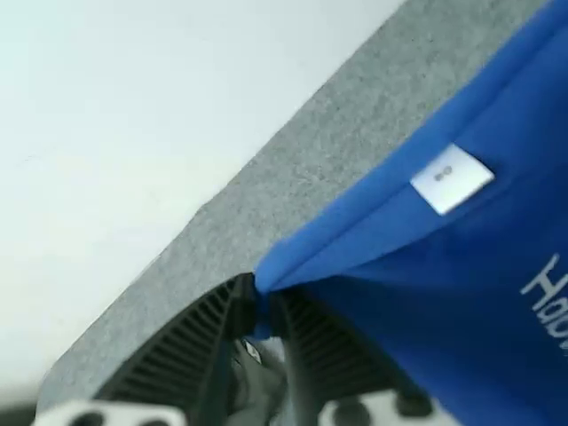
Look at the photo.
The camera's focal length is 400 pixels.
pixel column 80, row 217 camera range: 43.5 cm
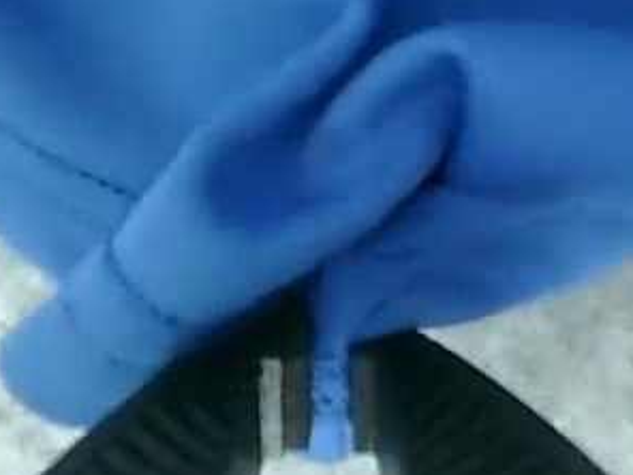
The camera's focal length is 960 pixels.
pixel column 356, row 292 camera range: 11.8 cm
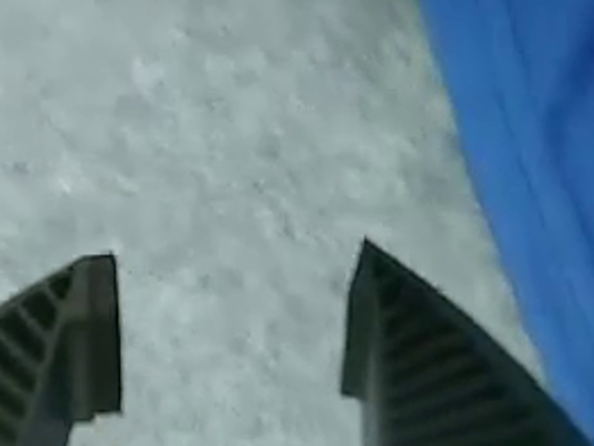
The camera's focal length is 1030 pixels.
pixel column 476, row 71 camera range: 22.5 cm
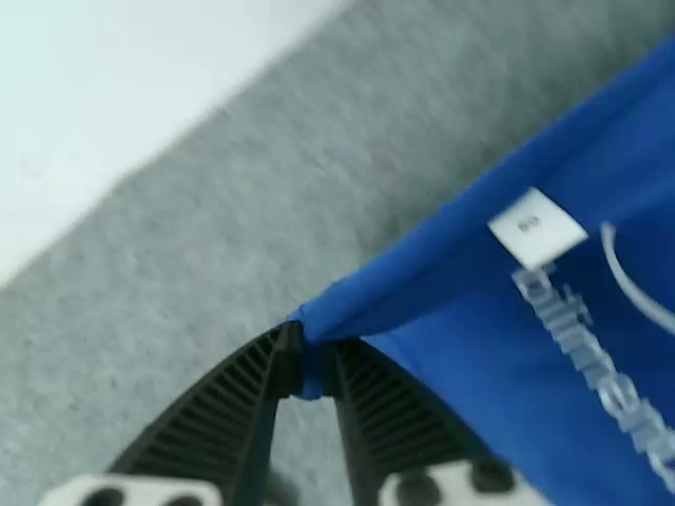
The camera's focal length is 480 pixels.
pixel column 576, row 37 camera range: 23.4 cm
